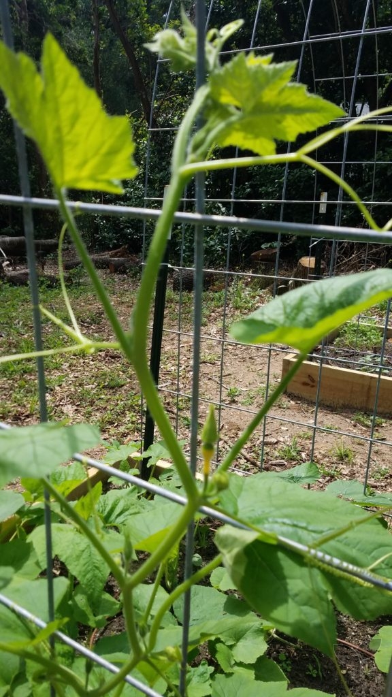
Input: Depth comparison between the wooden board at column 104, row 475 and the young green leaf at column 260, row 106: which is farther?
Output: the wooden board
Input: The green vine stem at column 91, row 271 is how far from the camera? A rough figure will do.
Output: 590 mm
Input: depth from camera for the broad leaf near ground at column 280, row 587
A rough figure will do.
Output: 658 mm
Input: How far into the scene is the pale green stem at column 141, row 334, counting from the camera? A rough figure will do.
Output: 596 mm
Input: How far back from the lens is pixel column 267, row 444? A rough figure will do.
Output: 2748 mm
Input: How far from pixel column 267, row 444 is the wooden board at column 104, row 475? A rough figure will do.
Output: 1002 mm
